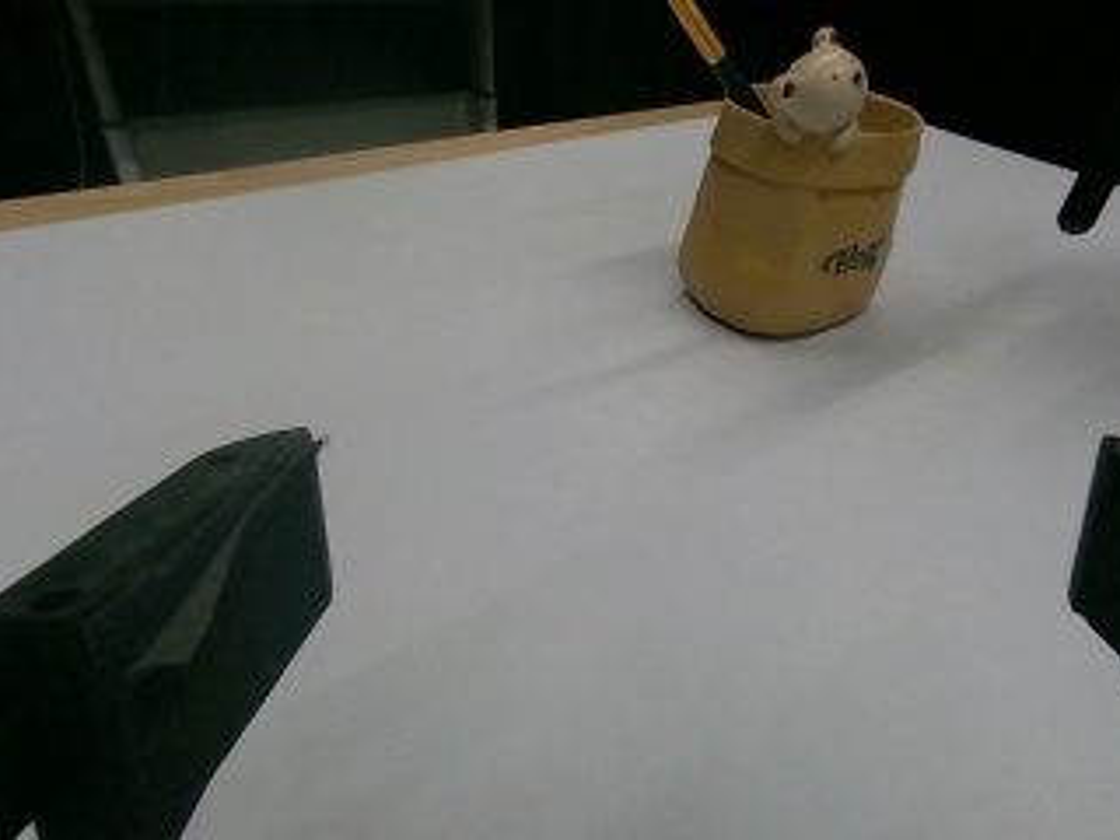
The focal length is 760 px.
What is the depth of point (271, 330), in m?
0.272
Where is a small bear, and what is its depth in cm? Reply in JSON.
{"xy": [820, 89], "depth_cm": 23.4}
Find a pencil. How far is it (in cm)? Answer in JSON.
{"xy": [701, 36], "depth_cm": 26.3}
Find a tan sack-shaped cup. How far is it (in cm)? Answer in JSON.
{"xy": [785, 250], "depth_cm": 27.1}
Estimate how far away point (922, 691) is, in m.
0.171
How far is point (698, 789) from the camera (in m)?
0.148
